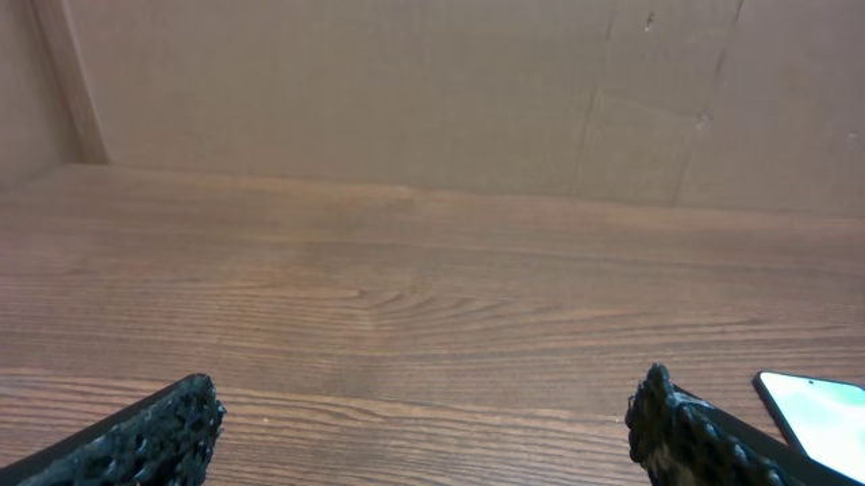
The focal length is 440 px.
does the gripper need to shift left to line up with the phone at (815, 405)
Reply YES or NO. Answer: NO
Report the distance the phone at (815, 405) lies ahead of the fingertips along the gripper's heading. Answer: Measured along the approach axis, the fingertips are short of the phone at (815, 405) by 6.1 in.
